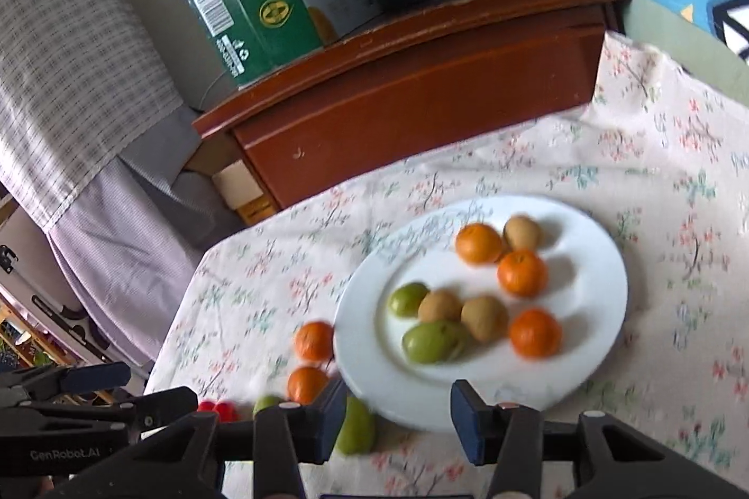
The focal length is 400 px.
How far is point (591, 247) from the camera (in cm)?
24.5
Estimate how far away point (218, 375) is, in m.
0.327
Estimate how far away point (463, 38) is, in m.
0.320
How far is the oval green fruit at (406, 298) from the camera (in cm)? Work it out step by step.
Real span ≈ 2.7 cm
Endpoints: (397, 316), (416, 281)
Apparent span = √((416 − 397)² + (316 − 281)²) = 40 px
Depth = focal length × real span ÷ apparent span = 400 × 2.7 ÷ 40 = 27.0 cm
